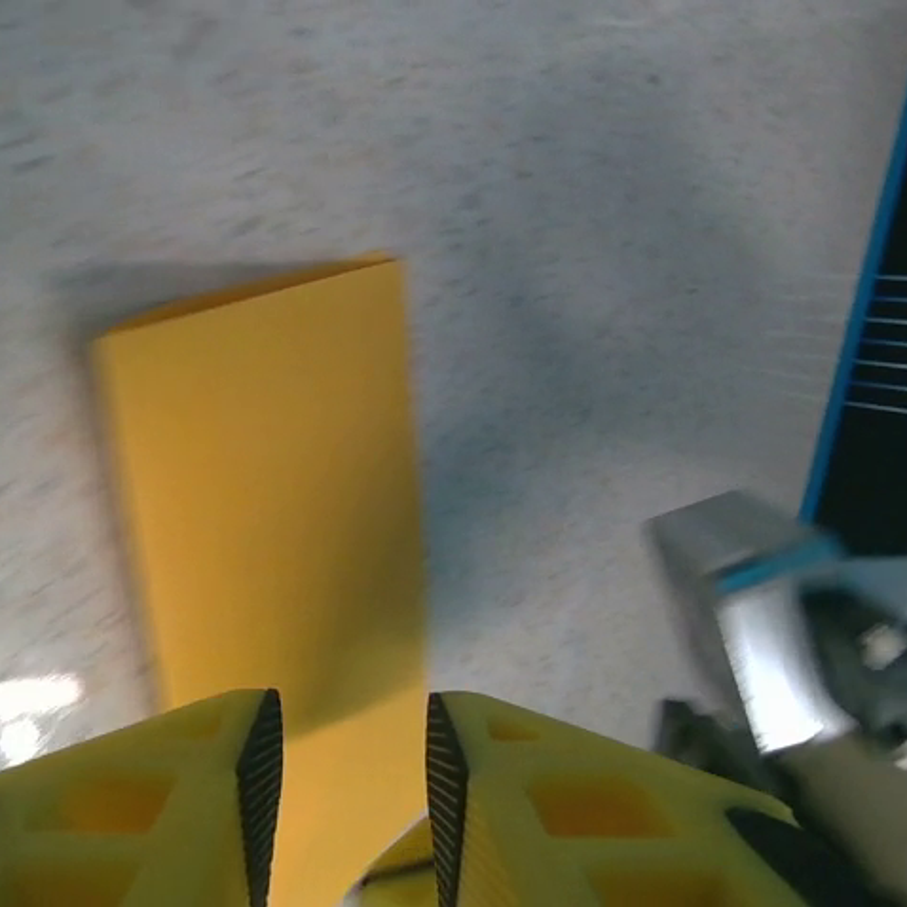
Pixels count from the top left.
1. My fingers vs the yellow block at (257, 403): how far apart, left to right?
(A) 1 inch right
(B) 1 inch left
(B) 1 inch left
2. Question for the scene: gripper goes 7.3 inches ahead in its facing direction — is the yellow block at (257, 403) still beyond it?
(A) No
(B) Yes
(A) No
